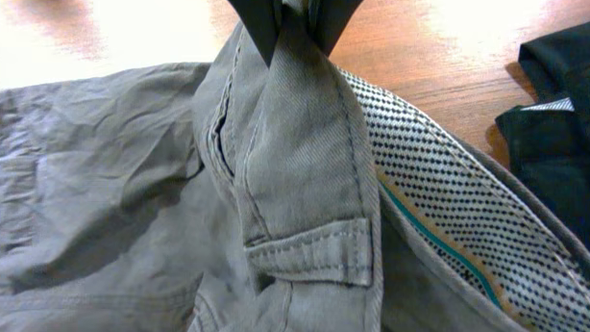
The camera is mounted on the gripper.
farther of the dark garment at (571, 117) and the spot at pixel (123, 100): the spot at pixel (123, 100)
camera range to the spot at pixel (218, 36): 365 mm
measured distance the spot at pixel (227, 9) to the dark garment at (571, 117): 360 mm
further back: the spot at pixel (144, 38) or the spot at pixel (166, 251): the spot at pixel (144, 38)
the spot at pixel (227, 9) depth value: 374 mm
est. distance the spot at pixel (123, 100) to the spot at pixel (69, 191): 109 mm
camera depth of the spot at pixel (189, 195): 301 mm
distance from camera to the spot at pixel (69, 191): 315 mm
